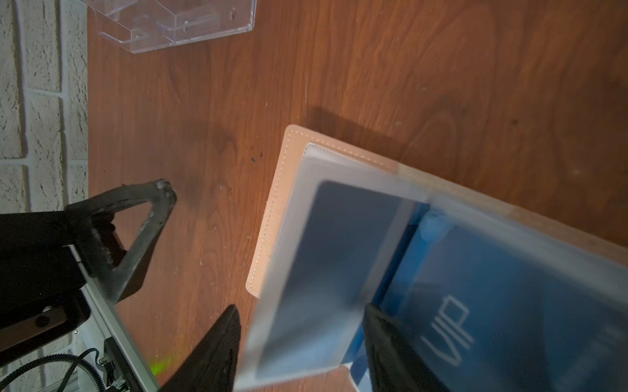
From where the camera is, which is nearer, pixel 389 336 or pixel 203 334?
pixel 389 336

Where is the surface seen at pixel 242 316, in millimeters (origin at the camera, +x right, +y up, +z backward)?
(-47, -91, -173)

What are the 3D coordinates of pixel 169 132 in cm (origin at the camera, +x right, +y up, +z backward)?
(-12.9, 5.4, -21.4)

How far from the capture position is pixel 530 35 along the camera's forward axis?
0.075 metres

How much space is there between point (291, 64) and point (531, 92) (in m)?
0.107

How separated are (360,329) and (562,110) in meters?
0.104

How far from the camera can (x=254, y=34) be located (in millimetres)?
143

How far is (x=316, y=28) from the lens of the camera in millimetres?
118

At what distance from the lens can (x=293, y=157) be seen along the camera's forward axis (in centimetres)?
13.3

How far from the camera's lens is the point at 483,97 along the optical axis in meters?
0.083

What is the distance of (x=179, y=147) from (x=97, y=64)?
24.8 centimetres

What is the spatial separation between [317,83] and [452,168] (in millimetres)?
77

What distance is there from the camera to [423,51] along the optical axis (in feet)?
0.302

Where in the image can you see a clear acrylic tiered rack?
(176, 27)

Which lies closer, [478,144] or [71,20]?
[478,144]

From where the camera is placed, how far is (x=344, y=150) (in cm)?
11.5

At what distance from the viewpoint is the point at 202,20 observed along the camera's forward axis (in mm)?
171

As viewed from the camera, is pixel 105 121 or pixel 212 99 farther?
pixel 105 121
